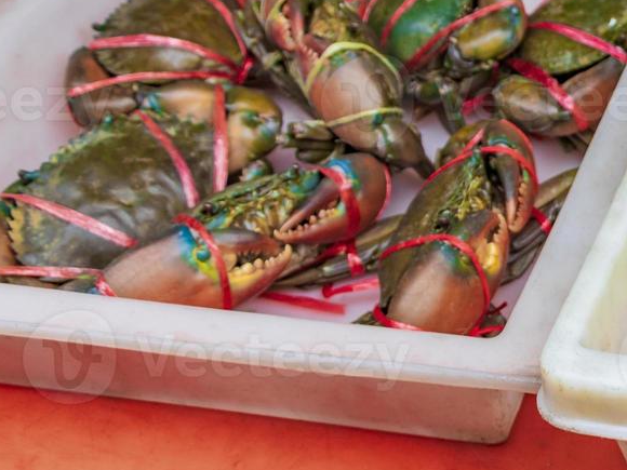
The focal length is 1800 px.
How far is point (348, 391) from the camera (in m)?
0.799
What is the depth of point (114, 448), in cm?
83.7
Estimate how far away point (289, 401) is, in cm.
81.7
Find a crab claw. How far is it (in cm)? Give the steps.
Location: (197, 267)
Endpoints: (104, 276), (290, 256)
Span in the image = sqrt((290 - 104)^2 + (276 - 256)^2) = 187 px
True span ≈ 9.0 cm
Depth = focal length * true span / span in the image = 1800 * 9.0 / 187 = 86.6 cm
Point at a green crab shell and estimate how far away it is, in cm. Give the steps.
Location: (109, 190)
Endpoints: (12, 242), (211, 132)
Span in the image = sqrt((211 - 12)^2 + (242 - 132)^2) = 227 px
True span ≈ 12.2 cm
Depth = focal length * true span / span in the image = 1800 * 12.2 / 227 = 96.7 cm
